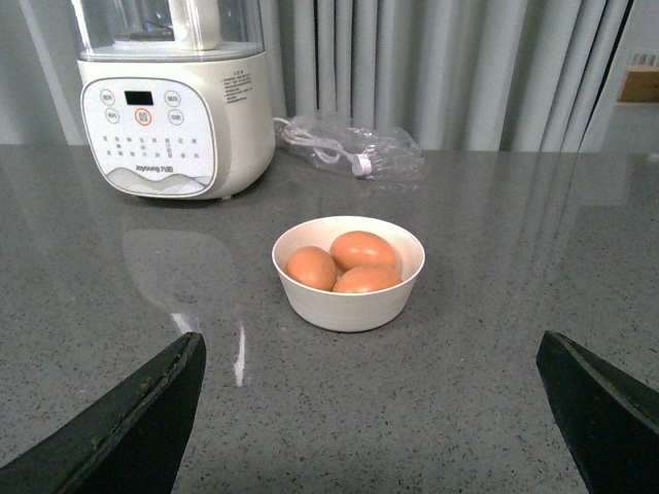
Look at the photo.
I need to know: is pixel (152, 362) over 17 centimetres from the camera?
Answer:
no
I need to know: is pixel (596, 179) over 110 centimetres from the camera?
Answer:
no
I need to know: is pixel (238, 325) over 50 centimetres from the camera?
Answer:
no
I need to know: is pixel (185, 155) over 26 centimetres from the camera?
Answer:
yes
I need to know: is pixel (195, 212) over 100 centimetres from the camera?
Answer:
no
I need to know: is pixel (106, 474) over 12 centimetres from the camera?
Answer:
no
